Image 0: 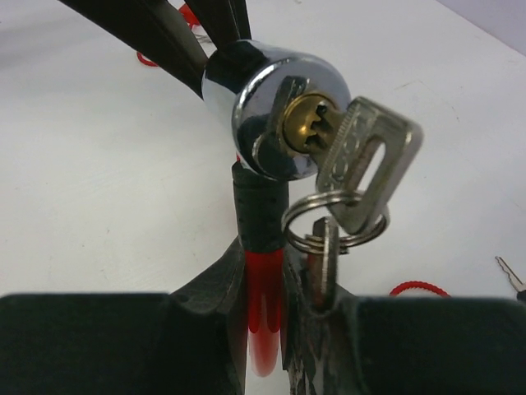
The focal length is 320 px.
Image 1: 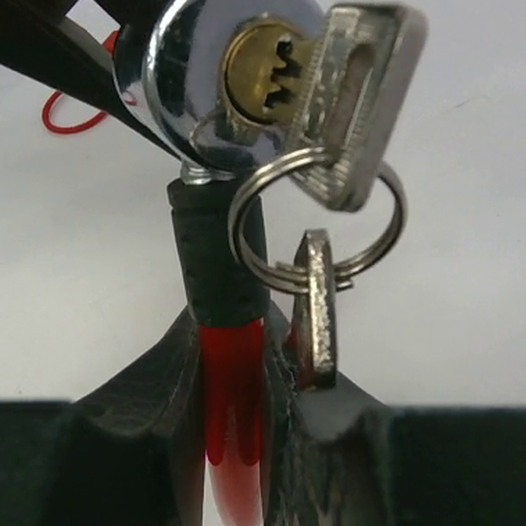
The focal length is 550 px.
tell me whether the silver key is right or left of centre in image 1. Right.
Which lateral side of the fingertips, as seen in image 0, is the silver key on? Right.
